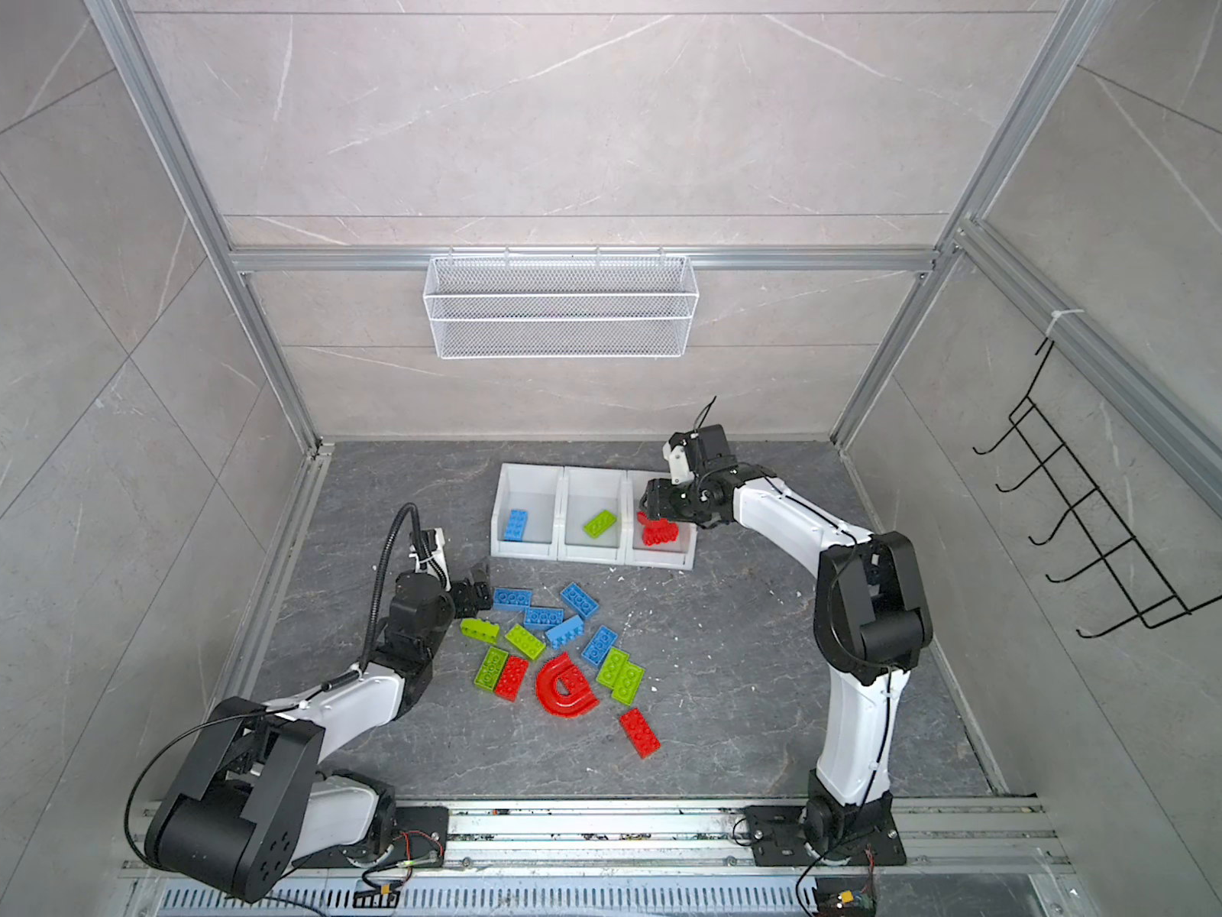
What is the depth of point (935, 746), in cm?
83.1
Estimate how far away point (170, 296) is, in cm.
82.0
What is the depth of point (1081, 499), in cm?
69.0
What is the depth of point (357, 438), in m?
1.26
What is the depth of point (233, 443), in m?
0.99
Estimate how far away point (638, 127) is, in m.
0.80
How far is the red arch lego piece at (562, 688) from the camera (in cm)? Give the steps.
Real size: about 9.9 cm
Edges: (543, 661), (580, 716)
Size in pixels = sqrt((580 - 543)^2 + (716 - 661)^2) = 66 px
Focal length: about 560 px
Distance from the camera = focal length * real size / size in pixels = 560 * 9.9 / 66 = 84.0 cm
